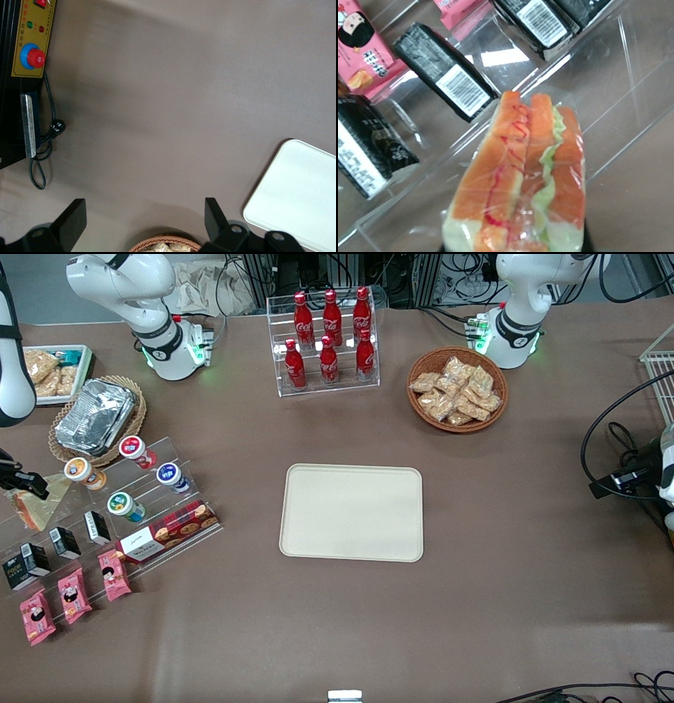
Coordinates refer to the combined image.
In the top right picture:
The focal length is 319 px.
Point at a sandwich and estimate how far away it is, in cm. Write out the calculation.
Position in the image: (524, 195)
Opposite edges: (450, 205), (585, 205)
Size in pixels = 585 - 450 = 135 px
Physical size ≈ 4.8 cm
Depth = focal length · physical size / size in pixels = 319 · 4.8 / 135 = 11.3 cm
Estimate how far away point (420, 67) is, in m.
0.211
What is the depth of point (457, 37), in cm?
31.2
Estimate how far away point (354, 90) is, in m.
0.288
